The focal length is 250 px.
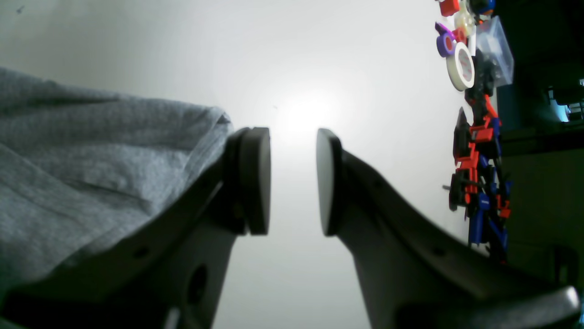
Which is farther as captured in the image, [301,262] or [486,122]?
[486,122]

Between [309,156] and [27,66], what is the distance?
256mm

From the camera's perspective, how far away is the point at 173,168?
21.8 cm

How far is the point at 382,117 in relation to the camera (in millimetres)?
416

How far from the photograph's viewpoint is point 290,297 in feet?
0.919

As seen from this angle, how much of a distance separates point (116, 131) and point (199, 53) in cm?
10.8

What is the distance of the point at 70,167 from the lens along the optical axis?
6.82 inches

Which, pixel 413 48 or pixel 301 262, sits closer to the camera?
pixel 301 262

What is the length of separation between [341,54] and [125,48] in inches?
10.80

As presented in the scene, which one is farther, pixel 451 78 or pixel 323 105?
pixel 451 78

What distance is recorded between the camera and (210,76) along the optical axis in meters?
0.246

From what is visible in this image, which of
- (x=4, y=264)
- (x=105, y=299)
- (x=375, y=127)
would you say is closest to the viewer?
(x=105, y=299)

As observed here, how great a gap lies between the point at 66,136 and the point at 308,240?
0.244 meters

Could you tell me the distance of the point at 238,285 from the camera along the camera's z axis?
0.247m

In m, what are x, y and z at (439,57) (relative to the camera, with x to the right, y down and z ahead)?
(0.343, -0.252, 0.586)

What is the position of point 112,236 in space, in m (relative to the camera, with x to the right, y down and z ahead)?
(-0.129, 0.051, 0.177)

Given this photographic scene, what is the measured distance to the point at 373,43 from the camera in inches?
16.80

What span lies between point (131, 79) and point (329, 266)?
290 mm

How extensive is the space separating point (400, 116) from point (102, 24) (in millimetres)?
429

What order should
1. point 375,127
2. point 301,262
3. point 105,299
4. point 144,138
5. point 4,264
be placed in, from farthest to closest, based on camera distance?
point 375,127 > point 301,262 > point 144,138 > point 4,264 > point 105,299

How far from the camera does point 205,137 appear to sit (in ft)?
0.760

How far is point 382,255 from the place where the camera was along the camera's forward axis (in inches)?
2.66

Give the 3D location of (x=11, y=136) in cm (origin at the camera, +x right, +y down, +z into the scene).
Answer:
(-18.5, -1.9, 16.1)
